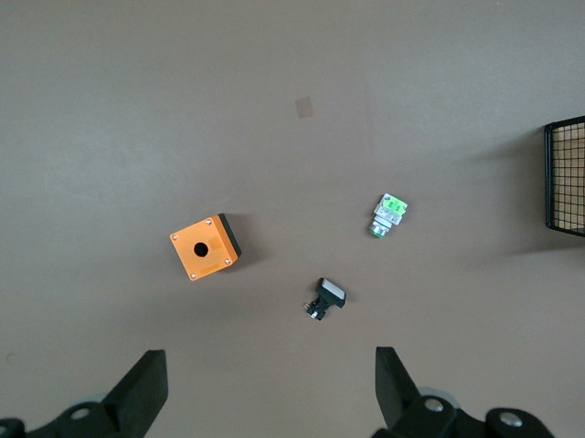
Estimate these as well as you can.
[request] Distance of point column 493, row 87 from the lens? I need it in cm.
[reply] The range from the camera to point column 493, row 87 is 51.9cm.
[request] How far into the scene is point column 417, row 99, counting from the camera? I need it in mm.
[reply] The distance from the camera to point column 417, row 99 is 528mm.
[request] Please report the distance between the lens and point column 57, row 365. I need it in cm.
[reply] Point column 57, row 365 appears at a camera distance of 63.2cm.
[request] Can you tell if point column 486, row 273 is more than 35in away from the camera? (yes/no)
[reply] no
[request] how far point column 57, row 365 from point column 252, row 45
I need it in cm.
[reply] From point column 57, row 365 to point column 252, row 45 it is 64.8cm.
